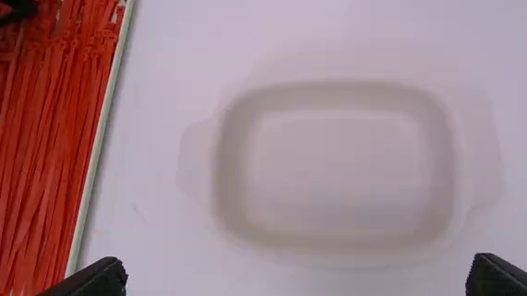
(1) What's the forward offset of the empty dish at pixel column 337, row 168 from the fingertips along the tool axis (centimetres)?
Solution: 19.8 centimetres from the fingertips.
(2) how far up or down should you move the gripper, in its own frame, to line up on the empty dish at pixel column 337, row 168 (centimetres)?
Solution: Move 8.1 centimetres down.
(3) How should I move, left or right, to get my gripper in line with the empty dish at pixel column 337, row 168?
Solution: Right, as far as I can tell.
